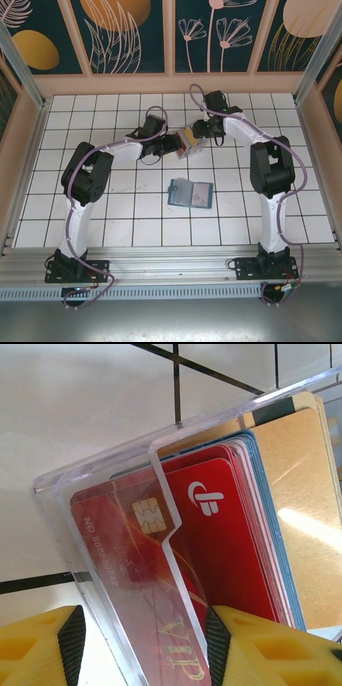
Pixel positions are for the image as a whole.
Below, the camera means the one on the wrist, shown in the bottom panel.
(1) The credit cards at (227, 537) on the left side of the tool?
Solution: nope
